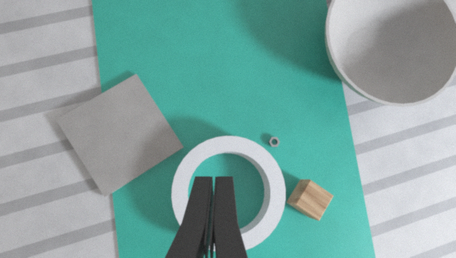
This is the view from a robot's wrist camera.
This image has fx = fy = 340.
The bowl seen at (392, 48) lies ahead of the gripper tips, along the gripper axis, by 26 cm.
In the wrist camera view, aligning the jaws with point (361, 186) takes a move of 14 cm to the right and 13 cm down.
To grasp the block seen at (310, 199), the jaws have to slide right.
